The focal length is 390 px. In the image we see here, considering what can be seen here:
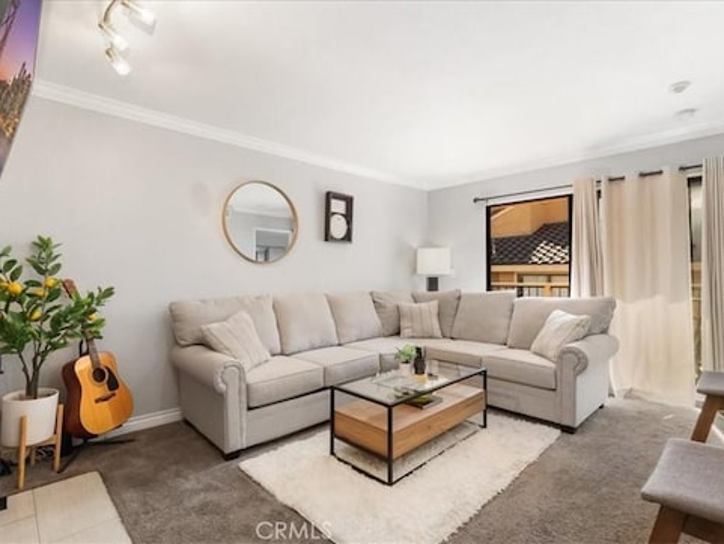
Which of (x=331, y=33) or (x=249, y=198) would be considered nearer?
(x=331, y=33)

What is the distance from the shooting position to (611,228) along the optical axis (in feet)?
11.7

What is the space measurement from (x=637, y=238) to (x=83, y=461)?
14.8 feet

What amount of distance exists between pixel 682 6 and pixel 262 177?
3.04 metres

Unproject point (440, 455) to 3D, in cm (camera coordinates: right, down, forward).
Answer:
(47, 110, 230)

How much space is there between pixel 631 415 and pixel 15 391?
4269 millimetres

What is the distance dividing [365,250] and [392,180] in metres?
1.00

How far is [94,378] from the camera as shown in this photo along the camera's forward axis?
2435 mm

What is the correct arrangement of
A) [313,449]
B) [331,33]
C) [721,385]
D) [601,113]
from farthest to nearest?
[601,113]
[313,449]
[331,33]
[721,385]

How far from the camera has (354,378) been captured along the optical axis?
2985mm

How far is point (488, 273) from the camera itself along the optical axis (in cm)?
470

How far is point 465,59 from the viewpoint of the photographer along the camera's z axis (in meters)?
2.19

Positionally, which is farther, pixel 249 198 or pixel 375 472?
pixel 249 198

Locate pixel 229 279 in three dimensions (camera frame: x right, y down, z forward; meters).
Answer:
(-1.14, 0.06, 3.37)

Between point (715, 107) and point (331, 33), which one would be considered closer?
point (331, 33)

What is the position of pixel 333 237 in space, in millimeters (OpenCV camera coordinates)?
(-298, -368, 4113)

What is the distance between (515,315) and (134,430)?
10.4 ft

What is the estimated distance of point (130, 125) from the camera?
112 inches

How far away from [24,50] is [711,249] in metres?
4.30

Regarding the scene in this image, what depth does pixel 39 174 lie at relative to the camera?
8.26ft

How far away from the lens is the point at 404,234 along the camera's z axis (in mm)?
4981

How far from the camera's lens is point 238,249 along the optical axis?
342 cm

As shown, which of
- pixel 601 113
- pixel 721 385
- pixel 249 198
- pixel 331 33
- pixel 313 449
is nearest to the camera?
pixel 721 385
